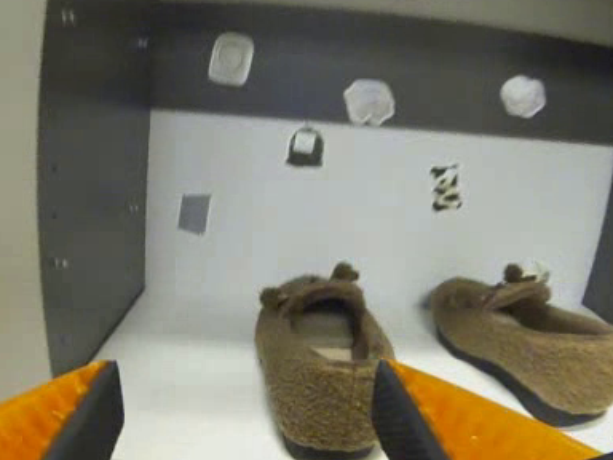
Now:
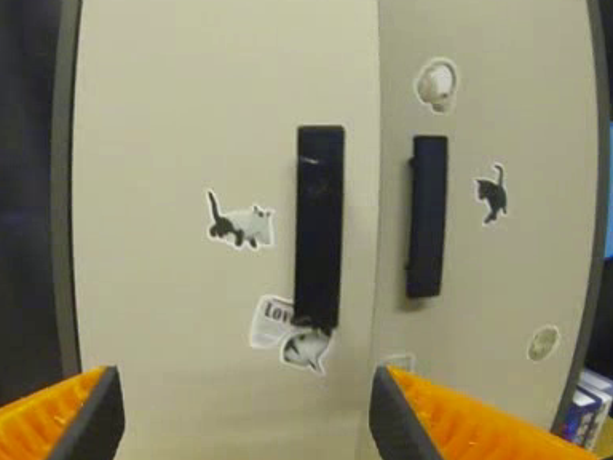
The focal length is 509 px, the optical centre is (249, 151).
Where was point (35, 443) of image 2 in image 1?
on the gripper
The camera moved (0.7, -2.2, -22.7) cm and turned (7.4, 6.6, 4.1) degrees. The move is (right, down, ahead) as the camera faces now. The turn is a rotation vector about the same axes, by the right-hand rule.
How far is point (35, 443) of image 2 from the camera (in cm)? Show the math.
Same point in image 1: it moves with the camera, so can't triangulate
Depth by eye ~ 9.4 cm
